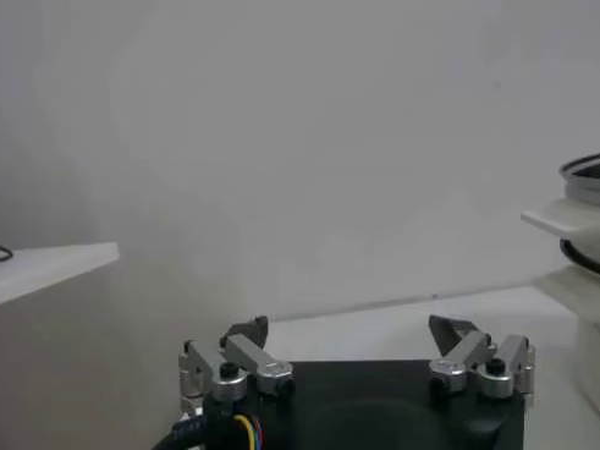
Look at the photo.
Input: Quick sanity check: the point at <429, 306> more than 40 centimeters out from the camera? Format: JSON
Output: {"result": true}
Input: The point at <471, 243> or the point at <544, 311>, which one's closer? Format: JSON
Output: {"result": "point at <544, 311>"}
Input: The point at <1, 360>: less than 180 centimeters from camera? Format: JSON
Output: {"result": true}
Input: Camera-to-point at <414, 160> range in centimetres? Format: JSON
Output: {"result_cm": 61.4}
